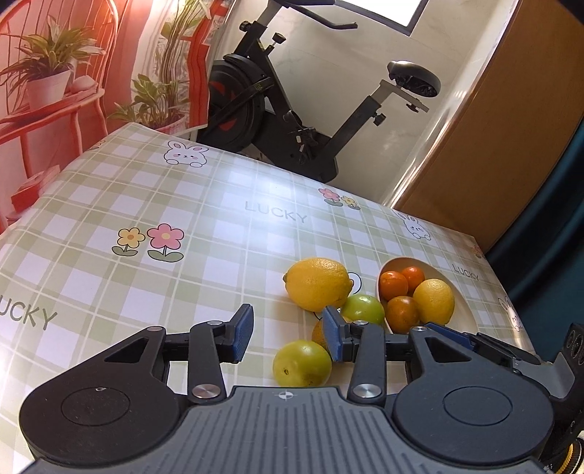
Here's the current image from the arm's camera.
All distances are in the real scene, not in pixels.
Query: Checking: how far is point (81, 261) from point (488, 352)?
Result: About 16.1 in
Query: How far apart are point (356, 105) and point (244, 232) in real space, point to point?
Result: About 43.6 in
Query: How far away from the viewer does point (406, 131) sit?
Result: About 44.4 in
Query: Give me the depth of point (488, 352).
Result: About 8.0 in
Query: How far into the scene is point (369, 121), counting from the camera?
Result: About 46.0 in
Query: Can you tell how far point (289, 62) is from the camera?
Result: About 43.7 in
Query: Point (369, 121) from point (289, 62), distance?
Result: About 19.2 in
